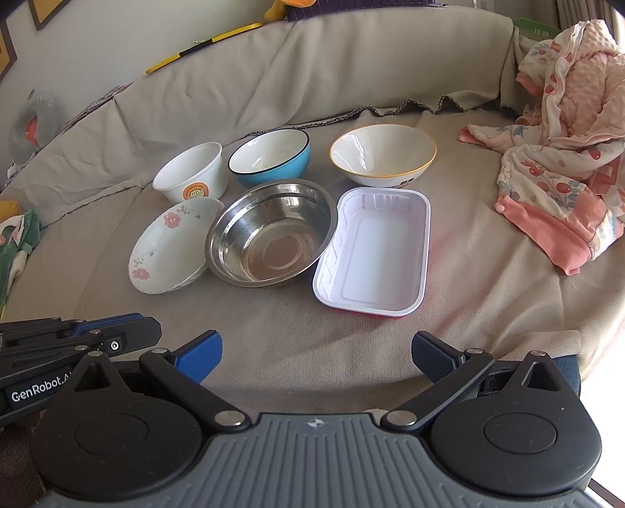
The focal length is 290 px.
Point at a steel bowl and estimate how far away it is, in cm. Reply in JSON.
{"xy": [281, 226], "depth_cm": 41.3}
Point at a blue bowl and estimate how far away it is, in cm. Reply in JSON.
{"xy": [278, 154], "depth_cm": 48.4}
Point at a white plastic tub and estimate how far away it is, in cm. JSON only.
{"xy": [372, 269], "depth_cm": 34.2}
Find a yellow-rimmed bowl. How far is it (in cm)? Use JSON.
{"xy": [385, 154], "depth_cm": 42.2}
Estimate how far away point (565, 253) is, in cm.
26.6
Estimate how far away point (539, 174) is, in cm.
33.3
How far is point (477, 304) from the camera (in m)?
0.286
